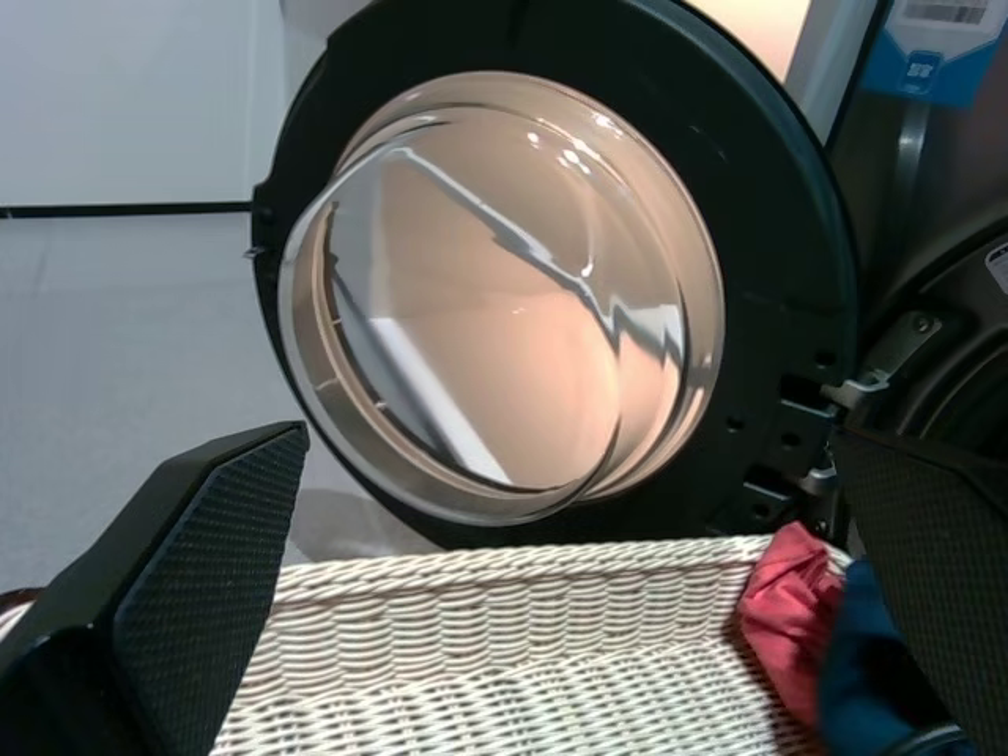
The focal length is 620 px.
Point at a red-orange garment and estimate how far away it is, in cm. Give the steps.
Position in the image: (789, 602)
Edges: (773, 685), (804, 528)
Size in the image = √((804 - 773)² + (685 - 528)²) = 160 px
Actual size ≈ 8.9 cm
Distance = focal length · actual size / size in the image = 620 · 8.9 / 160 = 34.5 cm
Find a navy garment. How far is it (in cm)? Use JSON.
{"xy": [876, 700], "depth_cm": 28.8}
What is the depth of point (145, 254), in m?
1.38
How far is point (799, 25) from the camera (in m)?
0.32
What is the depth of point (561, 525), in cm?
45.3
